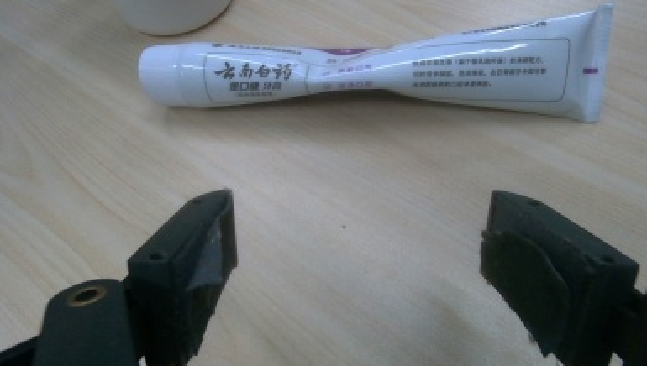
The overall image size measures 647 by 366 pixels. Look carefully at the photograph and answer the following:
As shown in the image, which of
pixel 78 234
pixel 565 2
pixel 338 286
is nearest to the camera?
pixel 338 286

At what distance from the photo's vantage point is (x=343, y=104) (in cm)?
17.3

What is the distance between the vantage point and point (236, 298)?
131 mm

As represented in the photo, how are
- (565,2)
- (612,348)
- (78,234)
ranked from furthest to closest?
1. (565,2)
2. (78,234)
3. (612,348)

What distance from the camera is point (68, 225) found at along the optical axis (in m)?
0.152

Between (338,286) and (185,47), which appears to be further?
(185,47)

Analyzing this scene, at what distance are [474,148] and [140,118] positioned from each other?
158mm

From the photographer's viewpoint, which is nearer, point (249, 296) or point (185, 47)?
point (249, 296)

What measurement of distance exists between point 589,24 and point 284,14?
149 mm

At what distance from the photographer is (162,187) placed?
0.520ft

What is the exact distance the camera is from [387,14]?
205mm

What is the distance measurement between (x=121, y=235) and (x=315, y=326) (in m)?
0.087

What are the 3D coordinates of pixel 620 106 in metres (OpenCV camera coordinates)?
(0.131, -0.034, 0.159)

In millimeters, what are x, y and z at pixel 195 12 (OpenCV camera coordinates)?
(-71, -95, 203)

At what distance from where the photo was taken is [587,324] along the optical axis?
6.5 cm

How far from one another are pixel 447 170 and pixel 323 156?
0.172 feet

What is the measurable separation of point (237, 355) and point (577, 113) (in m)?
0.165

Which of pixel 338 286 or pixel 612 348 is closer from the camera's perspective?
pixel 612 348

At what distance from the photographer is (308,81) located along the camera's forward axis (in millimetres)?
150

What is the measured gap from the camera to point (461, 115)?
0.164 meters

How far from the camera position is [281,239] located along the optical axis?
0.464 feet

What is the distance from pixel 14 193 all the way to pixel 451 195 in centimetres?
19.0

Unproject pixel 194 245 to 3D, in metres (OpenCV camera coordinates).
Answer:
(-0.025, 0.012, 0.071)
